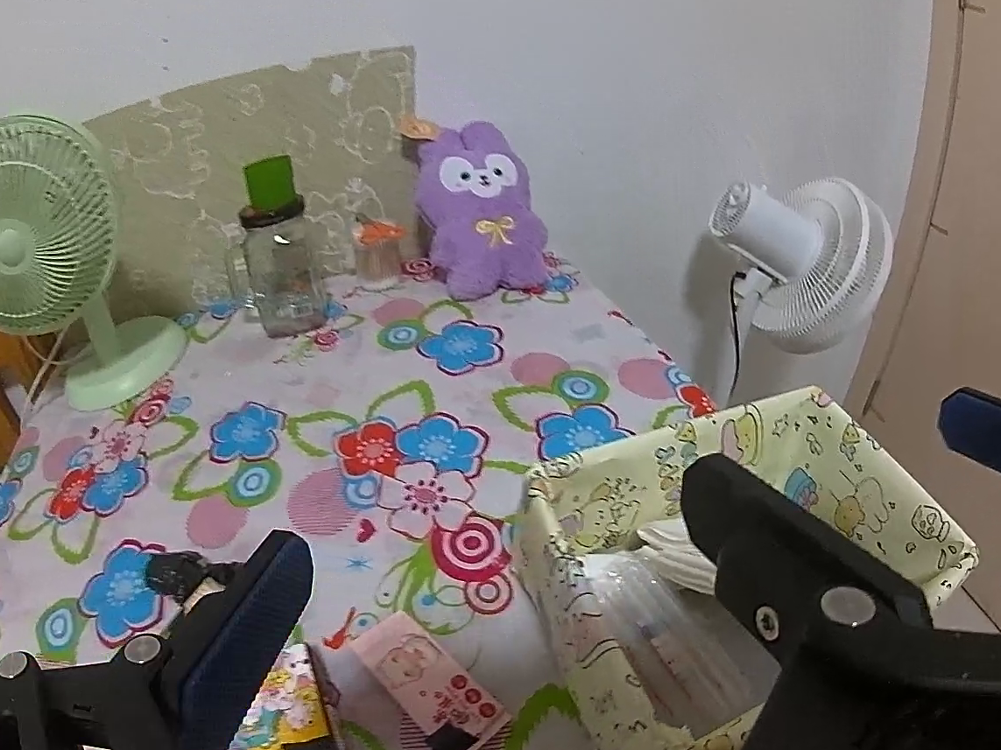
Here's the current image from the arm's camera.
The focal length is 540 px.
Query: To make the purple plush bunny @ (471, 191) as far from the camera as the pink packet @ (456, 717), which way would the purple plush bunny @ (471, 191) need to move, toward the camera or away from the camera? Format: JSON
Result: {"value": "toward the camera"}
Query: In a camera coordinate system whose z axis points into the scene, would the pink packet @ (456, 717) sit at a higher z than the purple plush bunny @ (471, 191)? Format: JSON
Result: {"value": "no"}
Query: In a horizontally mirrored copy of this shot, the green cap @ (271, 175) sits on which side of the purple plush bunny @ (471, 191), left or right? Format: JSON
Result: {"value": "right"}
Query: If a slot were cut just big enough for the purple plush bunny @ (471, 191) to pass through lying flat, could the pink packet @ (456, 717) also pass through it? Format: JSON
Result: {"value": "yes"}
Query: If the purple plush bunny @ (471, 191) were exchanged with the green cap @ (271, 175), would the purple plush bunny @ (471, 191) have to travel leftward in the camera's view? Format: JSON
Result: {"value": "yes"}
